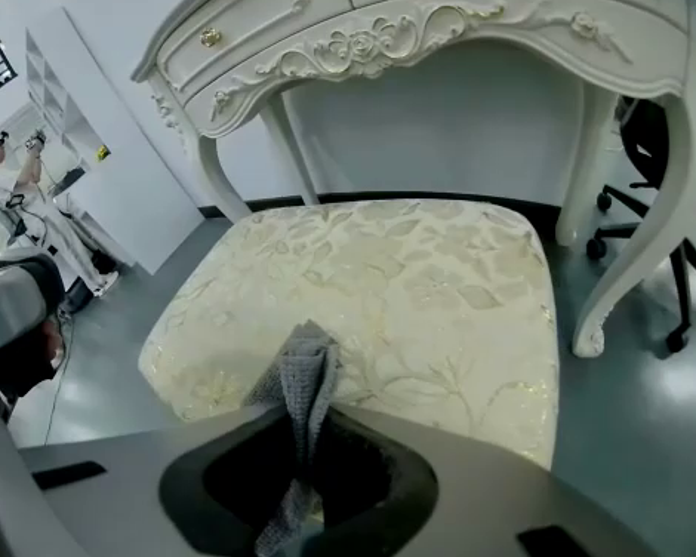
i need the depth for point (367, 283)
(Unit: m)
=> 0.147
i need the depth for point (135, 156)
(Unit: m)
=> 0.912
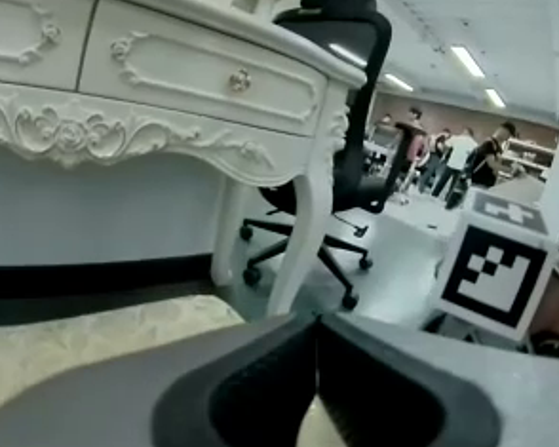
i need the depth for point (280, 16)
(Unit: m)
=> 0.831
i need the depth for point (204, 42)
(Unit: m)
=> 0.335
